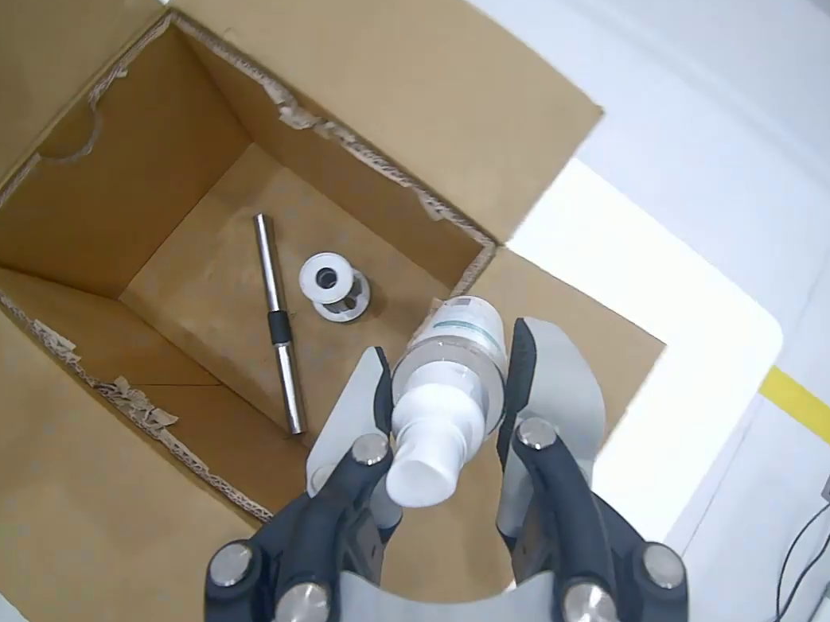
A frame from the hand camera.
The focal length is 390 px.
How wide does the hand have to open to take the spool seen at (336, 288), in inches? 1.8 in
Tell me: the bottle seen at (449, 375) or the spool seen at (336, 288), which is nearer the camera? the bottle
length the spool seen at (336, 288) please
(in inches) 2.8 in
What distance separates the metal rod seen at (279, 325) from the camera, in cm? 37.6 cm
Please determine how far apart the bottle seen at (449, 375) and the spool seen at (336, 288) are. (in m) 0.257 m
